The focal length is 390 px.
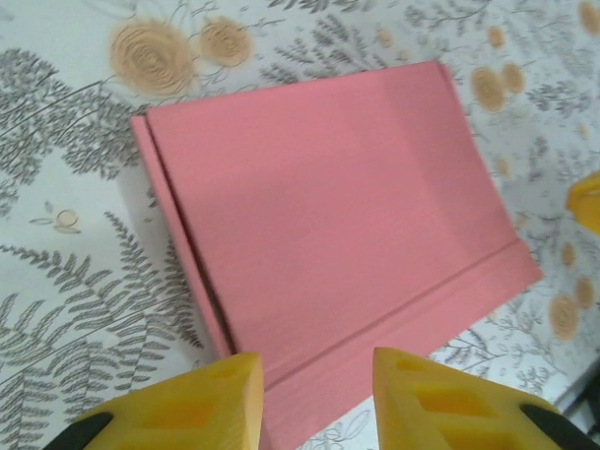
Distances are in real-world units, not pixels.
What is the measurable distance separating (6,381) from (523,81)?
1.368ft

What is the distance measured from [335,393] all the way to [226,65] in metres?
0.18

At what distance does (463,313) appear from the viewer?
0.21 m

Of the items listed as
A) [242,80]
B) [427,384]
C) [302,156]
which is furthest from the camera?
[242,80]

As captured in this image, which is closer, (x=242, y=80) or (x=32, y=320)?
(x=32, y=320)

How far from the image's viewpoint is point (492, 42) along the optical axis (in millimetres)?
328

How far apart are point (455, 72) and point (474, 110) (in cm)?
3.4

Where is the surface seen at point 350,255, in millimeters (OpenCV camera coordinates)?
(25, 15, 190)

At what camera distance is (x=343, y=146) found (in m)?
0.21

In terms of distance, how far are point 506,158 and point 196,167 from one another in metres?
0.26

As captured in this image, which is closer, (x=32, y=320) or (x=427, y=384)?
(x=427, y=384)

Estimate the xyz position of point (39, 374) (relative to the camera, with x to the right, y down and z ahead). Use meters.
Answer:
(-0.108, 0.062, 0.160)

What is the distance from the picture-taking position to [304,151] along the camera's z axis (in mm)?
195

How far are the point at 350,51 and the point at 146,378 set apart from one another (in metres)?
0.23

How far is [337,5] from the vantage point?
258 mm

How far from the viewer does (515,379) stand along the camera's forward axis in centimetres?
28.2

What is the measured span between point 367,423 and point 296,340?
0.10 metres

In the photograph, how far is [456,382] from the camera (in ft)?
0.23

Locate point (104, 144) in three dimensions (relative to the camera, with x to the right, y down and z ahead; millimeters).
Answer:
(-92, -38, 183)

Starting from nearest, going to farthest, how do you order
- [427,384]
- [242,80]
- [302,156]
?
1. [427,384]
2. [302,156]
3. [242,80]

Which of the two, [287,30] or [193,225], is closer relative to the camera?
[193,225]

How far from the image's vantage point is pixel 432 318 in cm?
19.9

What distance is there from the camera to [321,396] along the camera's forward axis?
16.4 cm
